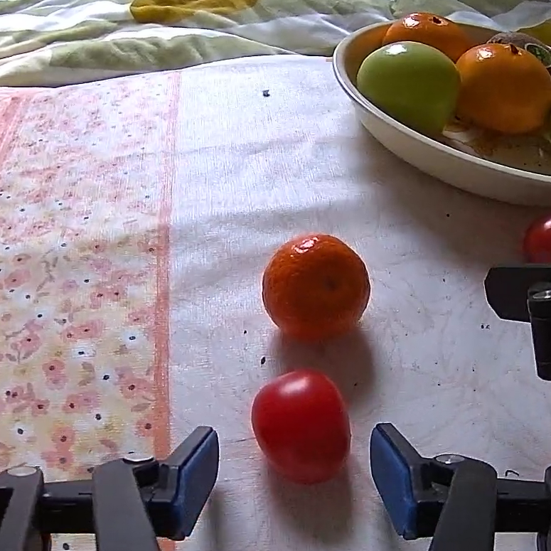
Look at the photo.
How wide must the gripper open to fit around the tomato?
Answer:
About 2.9cm.
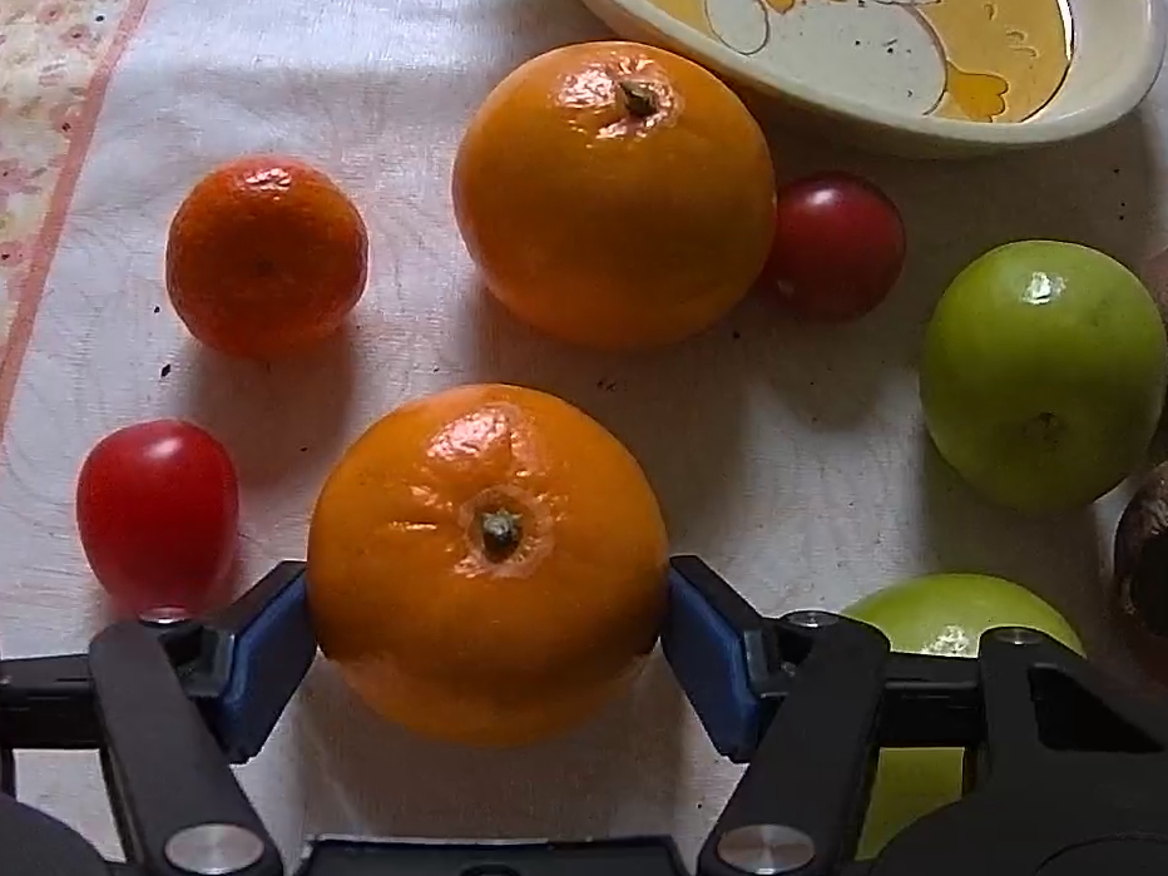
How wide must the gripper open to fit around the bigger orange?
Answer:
About 6.0cm.
